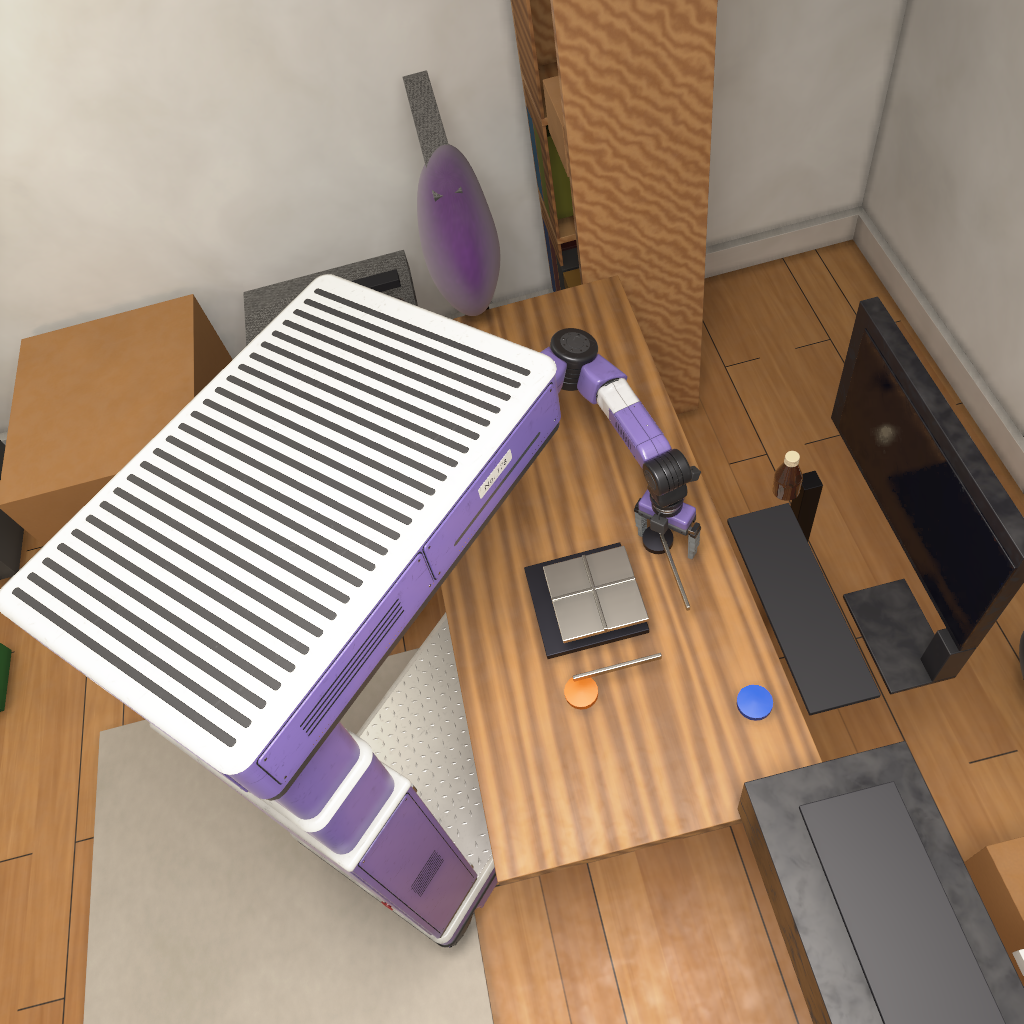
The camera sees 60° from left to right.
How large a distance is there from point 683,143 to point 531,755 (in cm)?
151.5

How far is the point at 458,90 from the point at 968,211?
62.28 inches

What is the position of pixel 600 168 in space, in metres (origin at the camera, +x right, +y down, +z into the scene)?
(0.220, -0.856, 2.187)

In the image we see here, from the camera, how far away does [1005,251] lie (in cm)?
253.3

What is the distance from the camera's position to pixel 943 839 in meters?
1.383

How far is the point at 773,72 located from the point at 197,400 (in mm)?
2278

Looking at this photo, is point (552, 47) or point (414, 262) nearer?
point (552, 47)

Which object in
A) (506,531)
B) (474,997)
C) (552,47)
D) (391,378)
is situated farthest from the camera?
(552,47)

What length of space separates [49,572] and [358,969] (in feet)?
4.899

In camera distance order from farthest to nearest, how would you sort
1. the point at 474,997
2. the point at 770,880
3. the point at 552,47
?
the point at 552,47 > the point at 474,997 > the point at 770,880

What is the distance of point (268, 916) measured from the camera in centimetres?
234.5

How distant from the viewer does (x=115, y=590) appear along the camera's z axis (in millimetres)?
1217

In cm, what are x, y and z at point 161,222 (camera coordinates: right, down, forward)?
(-110.5, -91.3, 276.8)

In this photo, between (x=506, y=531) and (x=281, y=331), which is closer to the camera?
(x=281, y=331)

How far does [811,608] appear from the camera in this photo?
1788 mm

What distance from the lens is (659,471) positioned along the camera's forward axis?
1.669 metres

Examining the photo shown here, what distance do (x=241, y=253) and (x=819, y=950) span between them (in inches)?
102.09

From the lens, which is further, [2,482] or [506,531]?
[2,482]

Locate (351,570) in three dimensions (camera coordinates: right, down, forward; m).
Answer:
(-0.216, 0.079, 1.184)

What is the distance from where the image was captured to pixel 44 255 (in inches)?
109.30

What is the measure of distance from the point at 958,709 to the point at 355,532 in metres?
1.919

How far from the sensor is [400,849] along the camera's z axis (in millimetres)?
1599

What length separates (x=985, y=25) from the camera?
236.5cm
